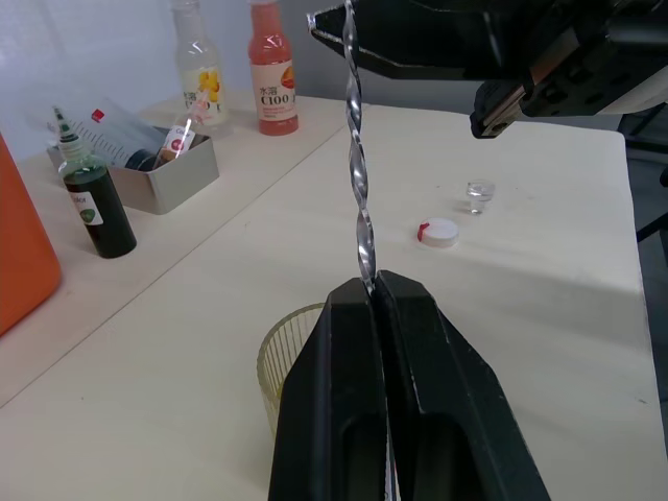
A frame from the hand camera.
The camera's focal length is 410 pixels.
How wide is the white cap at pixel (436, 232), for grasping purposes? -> Around 3.9 cm across.
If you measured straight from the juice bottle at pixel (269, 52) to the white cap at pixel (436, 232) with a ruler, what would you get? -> Close to 37.1 cm.
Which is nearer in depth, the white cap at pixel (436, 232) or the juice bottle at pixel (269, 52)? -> The white cap is closer to the camera.
